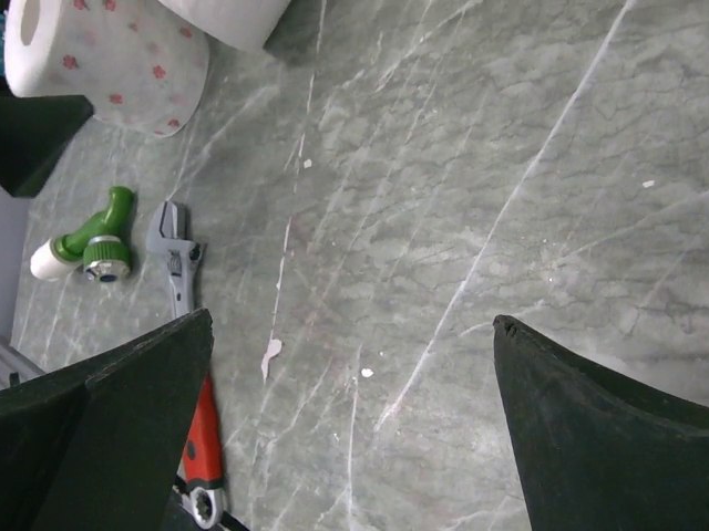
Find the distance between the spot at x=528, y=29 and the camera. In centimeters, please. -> Maybe 23 cm.
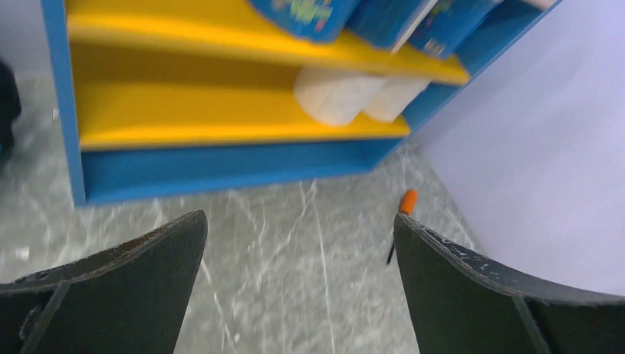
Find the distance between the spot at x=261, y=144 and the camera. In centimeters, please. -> Maybe 59 cm.
